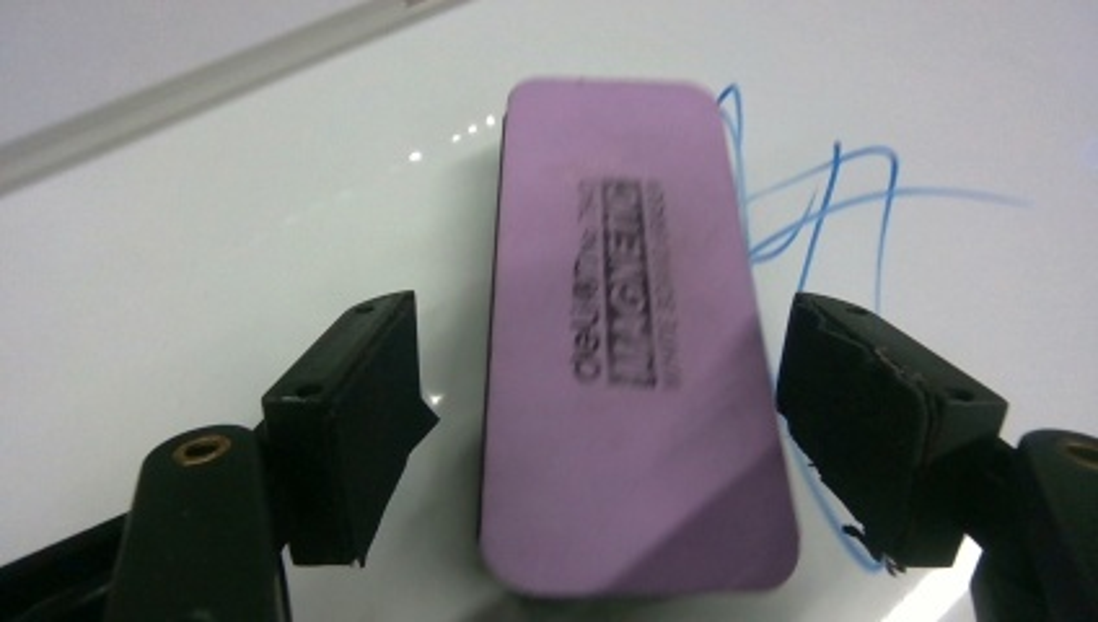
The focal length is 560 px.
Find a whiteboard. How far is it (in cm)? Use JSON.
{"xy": [299, 203], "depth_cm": 15.0}
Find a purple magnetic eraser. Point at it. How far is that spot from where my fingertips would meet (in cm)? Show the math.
Where the fingertips would meet: pixel (597, 348), depth ≈ 11.4 cm
Purple magnetic eraser: pixel (638, 504), depth ≈ 9.4 cm
Forward = object depth − fingertip depth = 9.4 − 11.4 = -2.0 cm
Right of the fingertips ≈ 0.5 cm
Down from the fingertips ≈ 2.5 cm
Straight-line distance = √(forward² + right² + down²) = √((-2.0)² + 0.5² + 2.5²) = 3.2 cm
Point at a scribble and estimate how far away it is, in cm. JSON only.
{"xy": [773, 247], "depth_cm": 14.8}
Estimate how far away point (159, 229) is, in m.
0.144
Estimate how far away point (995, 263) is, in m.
0.148
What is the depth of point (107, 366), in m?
0.127
